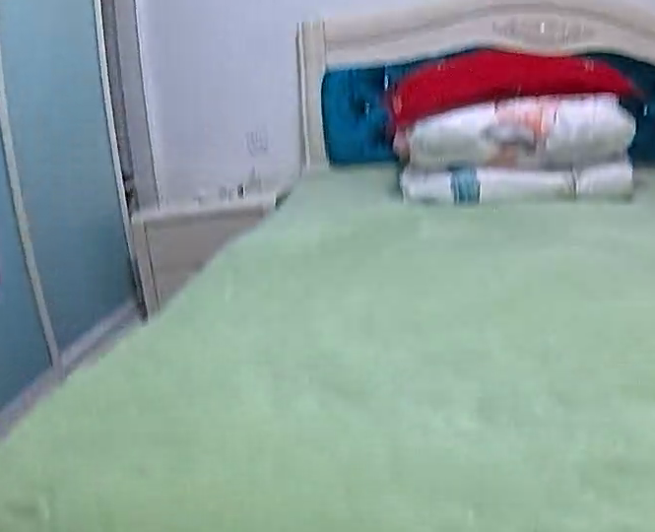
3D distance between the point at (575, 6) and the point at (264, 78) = 1.2 m.
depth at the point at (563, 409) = 0.5 m.
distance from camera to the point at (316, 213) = 1.6 m.
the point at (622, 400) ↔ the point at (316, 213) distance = 1.2 m.
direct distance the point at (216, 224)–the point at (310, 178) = 0.4 m.
